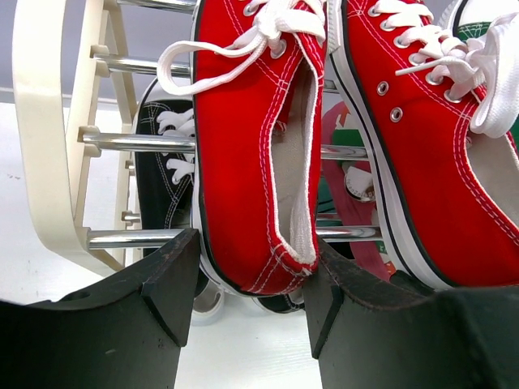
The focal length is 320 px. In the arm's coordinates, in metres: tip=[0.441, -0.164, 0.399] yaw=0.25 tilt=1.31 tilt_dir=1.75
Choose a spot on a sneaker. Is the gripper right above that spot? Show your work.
Sneaker: at (163, 173)
Going straight down, the gripper lands at: (249, 233)
Gap right in the picture ≈ -0.051 m
Gap up in the picture ≈ 0.088 m
Picture right, in the arm's axes = (cos(yaw), sin(yaw)) = (cos(0.25), sin(0.25)) = (0.969, 0.247)
Picture up, in the arm's axes = (-sin(yaw), cos(yaw)) = (-0.247, 0.969)
Move = gap right × picture right + gap up × picture up = -0.051 × (0.969, 0.247) + 0.088 × (-0.247, 0.969) = (-0.071, 0.073) m
Goal = tip + move = (0.441, -0.164) + (-0.071, 0.073) = (0.370, -0.091) m
Distance to move = √((-0.071)² + 0.073²) = 0.102 m
Lined up (within 0.02 m)? 0.102 ≥ 0.02, so no
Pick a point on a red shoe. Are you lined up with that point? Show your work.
Red shoe: at (256, 85)
Going straight down, the gripper lands at: (249, 233)
Gap right in the picture ≈ -0.006 m, ignoring height (the point only appears right of the landing spot because of the viewpoint)
Gap up in the picture ≈ 0.057 m
Picture right, in the arm's axes = (cos(yaw), sin(yaw)) = (cos(0.25), sin(0.25)) = (0.969, 0.247)
Picture up, in the arm's axes = (-sin(yaw), cos(yaw)) = (-0.247, 0.969)
Move = gap right × picture right + gap up × picture up = -0.006 × (0.969, 0.247) + 0.057 × (-0.247, 0.969) = (-0.020, 0.054) m
Goal = tip + move = (0.441, -0.164) + (-0.020, 0.054) = (0.421, -0.110) m
Distance to move = √((-0.020)² + 0.054²) = 0.058 m
Lined up (within 0.02 m)? 0.058 ≥ 0.02, so no
